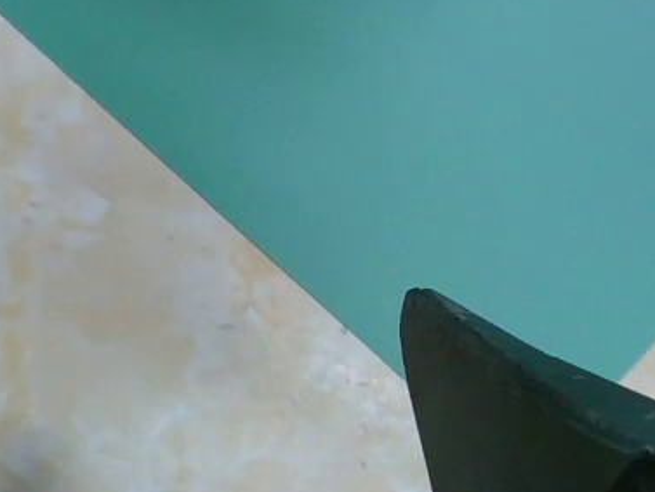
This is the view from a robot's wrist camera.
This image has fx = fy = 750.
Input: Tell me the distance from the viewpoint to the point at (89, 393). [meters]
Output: Relative to the camera, the point at (89, 393) sits at a depth of 0.281 meters.
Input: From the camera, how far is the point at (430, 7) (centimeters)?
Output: The distance from the camera to the point at (430, 7) is 30.8 centimeters.
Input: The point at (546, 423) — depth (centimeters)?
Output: The point at (546, 423) has a depth from the camera of 9.5 centimeters.
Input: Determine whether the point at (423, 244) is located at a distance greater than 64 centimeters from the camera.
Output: no
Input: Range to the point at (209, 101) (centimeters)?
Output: In camera coordinates, the point at (209, 101) has a depth of 29.0 centimeters.
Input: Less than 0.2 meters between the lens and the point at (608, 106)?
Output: no
